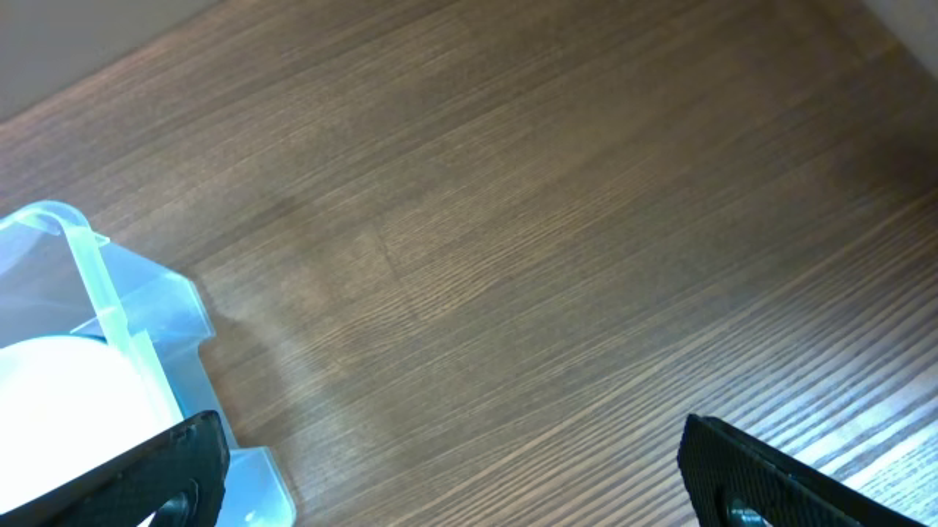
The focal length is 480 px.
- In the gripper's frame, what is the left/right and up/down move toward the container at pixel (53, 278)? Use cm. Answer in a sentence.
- The in-plane displacement from the gripper axis to the container at pixel (53, 278) amounts to 29.5 centimetres left and 7.9 centimetres down.
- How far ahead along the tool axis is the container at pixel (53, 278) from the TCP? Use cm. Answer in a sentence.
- Depth-wise, along the approach, the container at pixel (53, 278) lies in front of the fingers by 22.6 centimetres.
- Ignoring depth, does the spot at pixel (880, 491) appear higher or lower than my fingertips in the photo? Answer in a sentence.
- In the photo, the spot at pixel (880, 491) appears lower than the fingertips.
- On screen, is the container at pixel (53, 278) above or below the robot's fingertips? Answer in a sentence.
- In the picture, the container at pixel (53, 278) is above the robot's fingertips.
